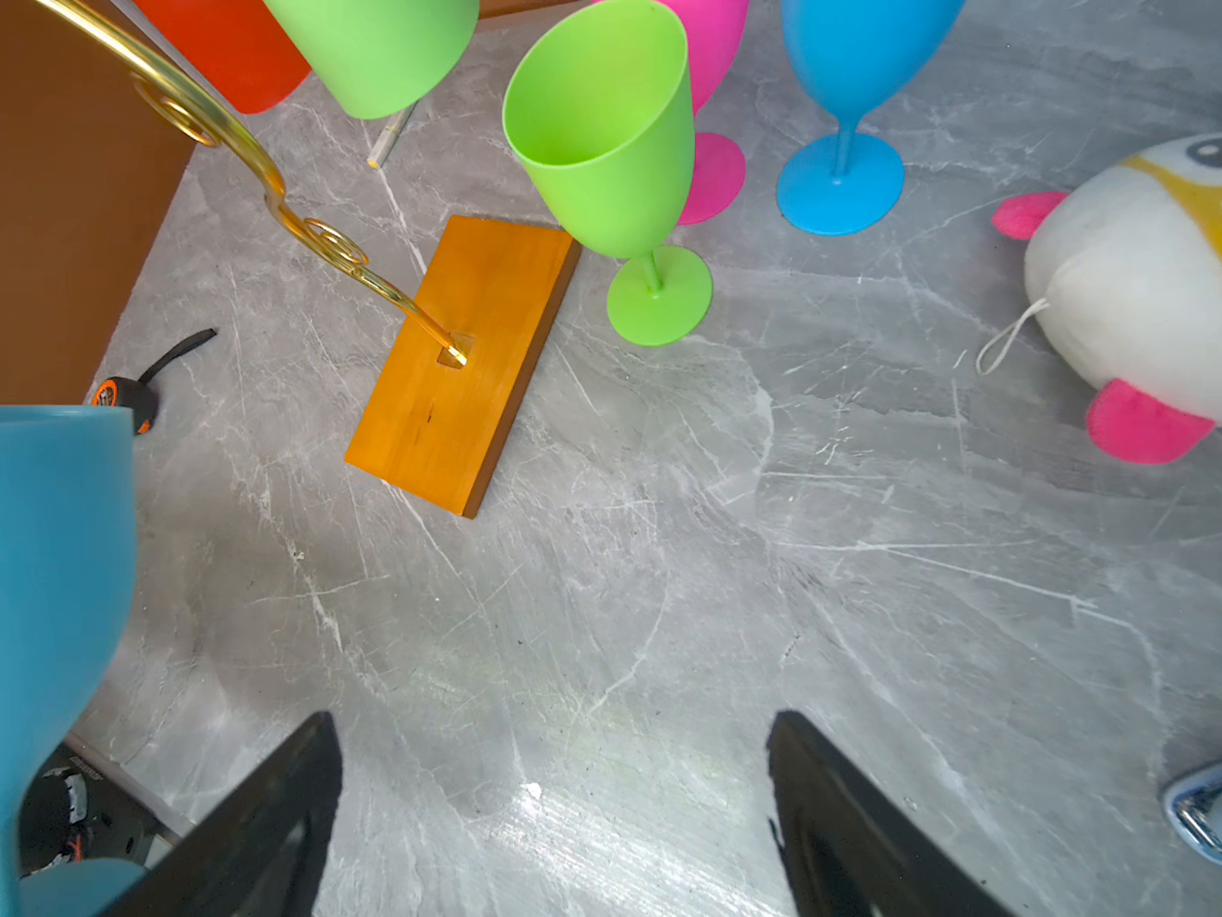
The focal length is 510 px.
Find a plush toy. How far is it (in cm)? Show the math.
Pixel: (1163, 259)
Edges: (1140, 153), (1140, 462)
Size in pixels = 462 - 153 = 309 px
True size ≈ 12.9 cm
Distance = focal length × true size / size in pixels = 510 × 12.9 / 309 = 21.3 cm
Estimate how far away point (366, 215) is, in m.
0.506
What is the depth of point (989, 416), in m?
0.278
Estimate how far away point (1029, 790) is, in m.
0.234
